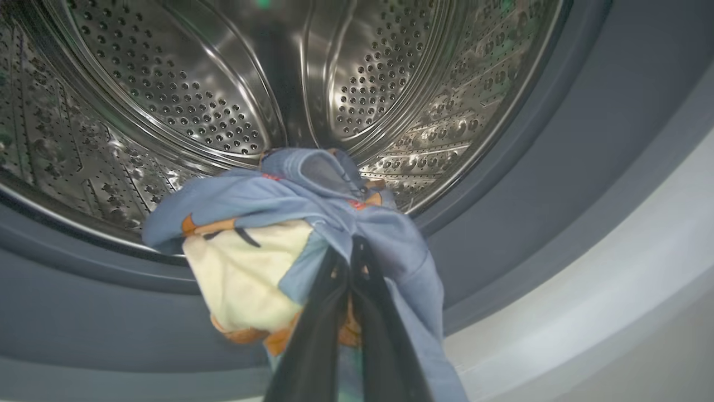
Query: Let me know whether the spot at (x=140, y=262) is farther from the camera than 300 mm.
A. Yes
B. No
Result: B
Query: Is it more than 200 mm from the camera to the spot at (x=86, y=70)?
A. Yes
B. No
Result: A
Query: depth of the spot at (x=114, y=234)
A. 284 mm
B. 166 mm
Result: B
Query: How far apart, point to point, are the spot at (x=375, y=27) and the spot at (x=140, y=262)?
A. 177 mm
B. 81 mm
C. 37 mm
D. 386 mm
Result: D
